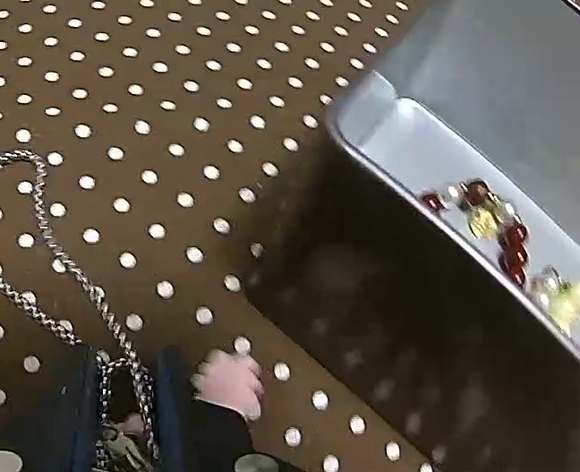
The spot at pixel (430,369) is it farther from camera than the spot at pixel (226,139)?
No.
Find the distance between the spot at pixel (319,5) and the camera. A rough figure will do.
The camera is 19 cm from the spot at pixel (319,5).
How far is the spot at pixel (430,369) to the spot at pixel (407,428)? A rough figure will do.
Roughly 3 cm.
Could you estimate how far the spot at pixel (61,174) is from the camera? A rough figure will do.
I'd estimate 14 cm.
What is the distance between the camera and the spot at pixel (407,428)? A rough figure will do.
That's 13 cm.
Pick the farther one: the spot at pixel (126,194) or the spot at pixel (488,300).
The spot at pixel (126,194) lies farther out.
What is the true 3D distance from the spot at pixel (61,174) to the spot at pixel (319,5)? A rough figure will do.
My estimate is 11 cm.
